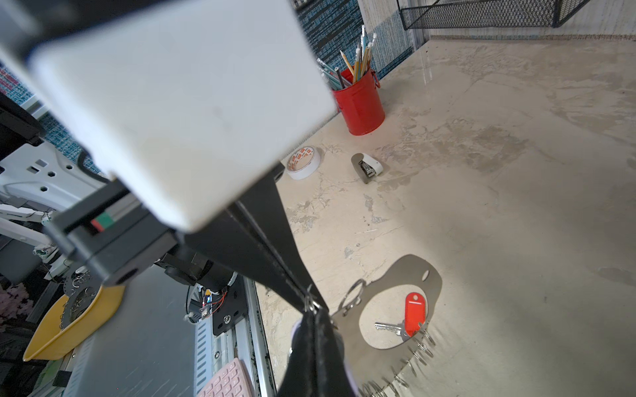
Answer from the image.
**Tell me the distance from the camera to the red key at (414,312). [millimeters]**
272 mm

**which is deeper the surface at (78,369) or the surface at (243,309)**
The surface at (78,369)

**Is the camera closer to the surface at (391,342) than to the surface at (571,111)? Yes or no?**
Yes

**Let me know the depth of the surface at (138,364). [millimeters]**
449 mm

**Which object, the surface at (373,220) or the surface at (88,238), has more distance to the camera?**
The surface at (373,220)

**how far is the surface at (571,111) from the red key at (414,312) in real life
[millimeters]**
354 mm

